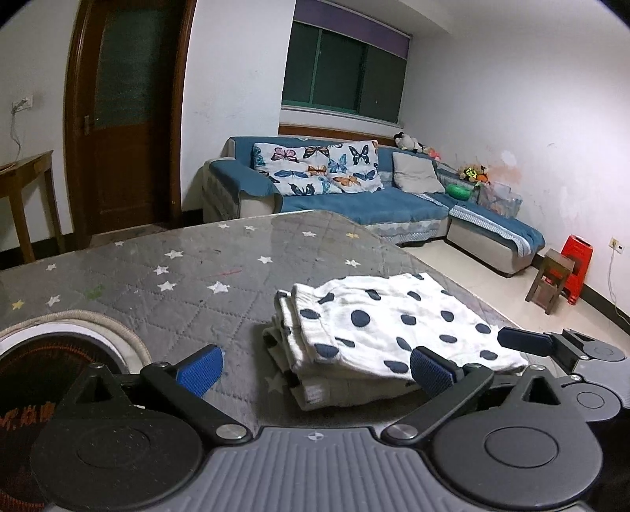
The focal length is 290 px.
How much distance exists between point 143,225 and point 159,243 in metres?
1.91

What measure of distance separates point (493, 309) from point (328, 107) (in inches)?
123.21

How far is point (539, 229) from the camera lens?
2.19 metres

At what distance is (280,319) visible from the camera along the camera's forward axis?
0.27m

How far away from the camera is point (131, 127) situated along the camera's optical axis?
161.5 centimetres

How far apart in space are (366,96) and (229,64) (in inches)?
76.83

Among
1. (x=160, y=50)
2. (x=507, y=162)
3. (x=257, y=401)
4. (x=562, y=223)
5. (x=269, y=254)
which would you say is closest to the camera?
(x=257, y=401)

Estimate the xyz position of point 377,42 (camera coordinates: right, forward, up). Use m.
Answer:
(0.724, 2.629, 2.801)

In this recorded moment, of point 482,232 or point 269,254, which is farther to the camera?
point 482,232

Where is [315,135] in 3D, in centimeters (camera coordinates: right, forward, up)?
(-1.2, 245.1, 127.4)

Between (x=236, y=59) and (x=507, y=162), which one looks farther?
(x=507, y=162)

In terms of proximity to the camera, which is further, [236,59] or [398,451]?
[236,59]

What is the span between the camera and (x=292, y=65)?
2.41 meters

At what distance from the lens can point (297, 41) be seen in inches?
89.49

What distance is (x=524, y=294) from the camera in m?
1.85

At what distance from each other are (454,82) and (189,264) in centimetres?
351.8

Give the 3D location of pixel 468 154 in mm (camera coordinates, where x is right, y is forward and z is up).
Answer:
(1643, 2674, 1316)

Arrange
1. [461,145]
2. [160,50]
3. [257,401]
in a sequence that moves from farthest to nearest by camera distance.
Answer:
[461,145]
[160,50]
[257,401]

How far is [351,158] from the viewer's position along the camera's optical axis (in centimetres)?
225.8

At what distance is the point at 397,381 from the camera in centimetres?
23.1

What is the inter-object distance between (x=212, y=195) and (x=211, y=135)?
51.1 centimetres

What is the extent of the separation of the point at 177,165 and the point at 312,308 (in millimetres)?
1956

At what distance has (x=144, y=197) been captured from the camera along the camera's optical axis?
75.37 inches
